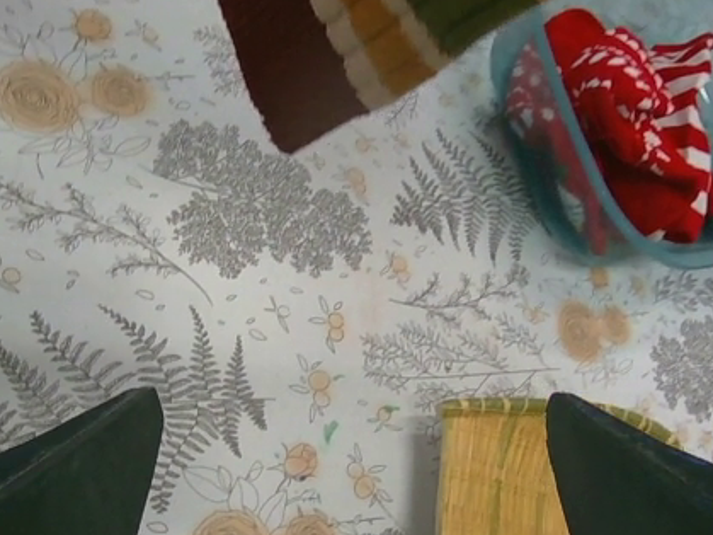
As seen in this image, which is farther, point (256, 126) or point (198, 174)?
point (256, 126)

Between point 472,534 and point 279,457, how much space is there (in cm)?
11.0

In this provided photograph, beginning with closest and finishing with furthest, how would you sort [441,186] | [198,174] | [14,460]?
[14,460]
[198,174]
[441,186]

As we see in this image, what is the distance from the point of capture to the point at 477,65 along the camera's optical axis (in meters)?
0.513

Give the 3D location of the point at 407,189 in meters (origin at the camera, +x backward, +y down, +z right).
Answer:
(-0.433, -0.049, 0.033)

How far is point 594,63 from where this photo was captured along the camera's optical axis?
1.494 ft

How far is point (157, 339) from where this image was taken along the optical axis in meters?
0.318

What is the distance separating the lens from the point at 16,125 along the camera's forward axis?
321 mm

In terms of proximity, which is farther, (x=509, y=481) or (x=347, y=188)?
(x=347, y=188)

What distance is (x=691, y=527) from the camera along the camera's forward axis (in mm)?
80

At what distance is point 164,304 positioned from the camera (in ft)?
1.071

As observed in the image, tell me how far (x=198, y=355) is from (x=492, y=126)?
28.6cm

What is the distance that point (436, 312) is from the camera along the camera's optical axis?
41.1 centimetres

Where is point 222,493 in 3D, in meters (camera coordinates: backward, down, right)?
(-0.307, 0.107, -0.064)

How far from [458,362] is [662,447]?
1.008ft

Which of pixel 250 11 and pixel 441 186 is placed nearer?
pixel 250 11

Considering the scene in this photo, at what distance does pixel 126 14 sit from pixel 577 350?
0.352m

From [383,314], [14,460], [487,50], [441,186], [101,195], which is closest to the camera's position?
[14,460]

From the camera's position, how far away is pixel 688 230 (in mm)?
490

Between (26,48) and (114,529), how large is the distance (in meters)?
0.292

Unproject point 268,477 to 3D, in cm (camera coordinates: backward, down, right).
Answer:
(-32.1, 10.3, -4.4)

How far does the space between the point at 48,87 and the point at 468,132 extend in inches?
10.78

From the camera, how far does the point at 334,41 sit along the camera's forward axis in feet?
0.650
